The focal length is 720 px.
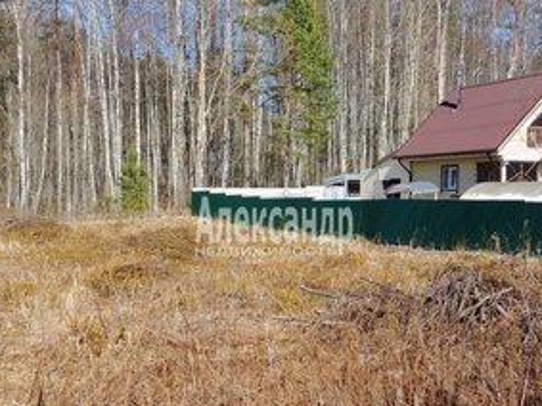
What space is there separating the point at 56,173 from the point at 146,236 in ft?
90.4

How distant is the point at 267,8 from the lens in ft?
117

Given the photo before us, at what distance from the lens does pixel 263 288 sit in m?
9.82

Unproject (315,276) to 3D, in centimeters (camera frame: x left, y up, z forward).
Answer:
(-68, -115, 1119)

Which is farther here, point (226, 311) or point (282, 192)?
point (282, 192)

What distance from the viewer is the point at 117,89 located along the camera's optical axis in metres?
31.9

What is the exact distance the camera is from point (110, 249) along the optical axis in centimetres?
1576

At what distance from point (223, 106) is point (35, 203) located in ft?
34.7

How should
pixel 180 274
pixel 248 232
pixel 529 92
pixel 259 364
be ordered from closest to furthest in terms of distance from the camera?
pixel 259 364
pixel 180 274
pixel 248 232
pixel 529 92

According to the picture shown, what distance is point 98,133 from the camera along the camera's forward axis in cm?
4295

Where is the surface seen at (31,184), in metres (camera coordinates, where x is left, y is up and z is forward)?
(14.01, 1.05, 42.46)

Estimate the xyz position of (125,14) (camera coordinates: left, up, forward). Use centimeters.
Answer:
(671, 868, 3367)

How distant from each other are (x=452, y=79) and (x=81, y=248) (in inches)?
1322

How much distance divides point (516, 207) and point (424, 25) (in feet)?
85.8

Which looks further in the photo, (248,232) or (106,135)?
(106,135)

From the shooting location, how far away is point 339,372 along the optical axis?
4.51 m

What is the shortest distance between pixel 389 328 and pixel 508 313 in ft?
3.47

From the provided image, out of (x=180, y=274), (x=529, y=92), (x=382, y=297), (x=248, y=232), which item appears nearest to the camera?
(x=382, y=297)

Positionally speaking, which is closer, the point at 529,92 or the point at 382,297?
the point at 382,297

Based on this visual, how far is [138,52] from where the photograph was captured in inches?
1405

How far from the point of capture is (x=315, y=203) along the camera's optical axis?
2208 centimetres

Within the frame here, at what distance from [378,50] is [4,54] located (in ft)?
67.3

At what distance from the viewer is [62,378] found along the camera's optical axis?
504 cm
